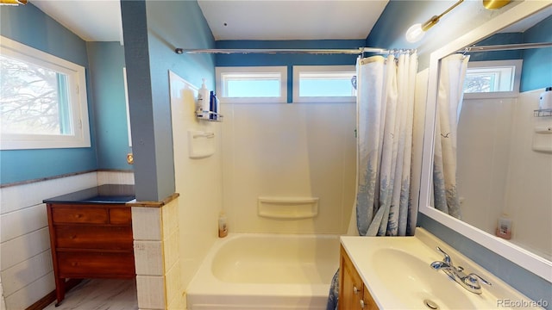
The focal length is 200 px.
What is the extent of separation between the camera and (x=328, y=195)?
2.18 metres

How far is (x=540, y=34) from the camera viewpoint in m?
0.68

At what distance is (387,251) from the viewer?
1.13 m

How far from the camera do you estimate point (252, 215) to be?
7.29 ft

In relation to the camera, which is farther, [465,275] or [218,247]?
[218,247]

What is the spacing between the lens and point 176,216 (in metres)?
1.23

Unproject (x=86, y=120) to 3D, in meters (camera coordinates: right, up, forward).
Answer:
(-1.87, 0.34, 1.98)

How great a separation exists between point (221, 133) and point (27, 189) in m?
1.52

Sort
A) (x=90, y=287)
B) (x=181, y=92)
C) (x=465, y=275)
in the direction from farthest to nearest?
(x=90, y=287) > (x=181, y=92) > (x=465, y=275)

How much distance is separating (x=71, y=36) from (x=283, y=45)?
1972mm

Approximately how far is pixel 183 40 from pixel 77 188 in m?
1.71

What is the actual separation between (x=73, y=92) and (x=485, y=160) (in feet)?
10.0

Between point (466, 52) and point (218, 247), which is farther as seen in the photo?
point (218, 247)

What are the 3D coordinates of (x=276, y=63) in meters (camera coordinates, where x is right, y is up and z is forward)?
(0.00, 0.97, 2.11)

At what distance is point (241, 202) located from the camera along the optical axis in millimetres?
2219

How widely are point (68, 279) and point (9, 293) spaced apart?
43 centimetres

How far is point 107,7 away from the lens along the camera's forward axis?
1.59 m

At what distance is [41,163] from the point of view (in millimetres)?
1608

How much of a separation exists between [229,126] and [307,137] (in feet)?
2.74

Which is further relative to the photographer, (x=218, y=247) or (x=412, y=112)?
(x=218, y=247)

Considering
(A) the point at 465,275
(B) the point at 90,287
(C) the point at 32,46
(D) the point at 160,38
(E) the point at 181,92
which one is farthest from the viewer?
(B) the point at 90,287

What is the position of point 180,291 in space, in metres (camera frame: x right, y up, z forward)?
(-0.62, -0.88, 1.30)

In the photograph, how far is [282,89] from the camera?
2105 millimetres
